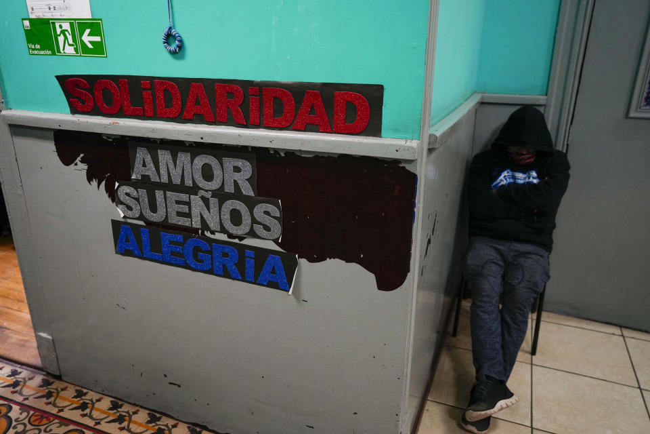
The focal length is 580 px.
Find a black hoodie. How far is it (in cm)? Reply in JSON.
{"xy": [518, 184], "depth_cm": 292.3}
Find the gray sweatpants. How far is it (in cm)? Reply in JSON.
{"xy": [517, 299], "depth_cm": 280.0}
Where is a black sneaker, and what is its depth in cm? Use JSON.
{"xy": [488, 398], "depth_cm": 263.9}
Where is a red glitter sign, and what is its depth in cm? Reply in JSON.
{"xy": [229, 102], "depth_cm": 211.5}
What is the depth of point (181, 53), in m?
2.14
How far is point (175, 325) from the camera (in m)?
2.52
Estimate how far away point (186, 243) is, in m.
2.35
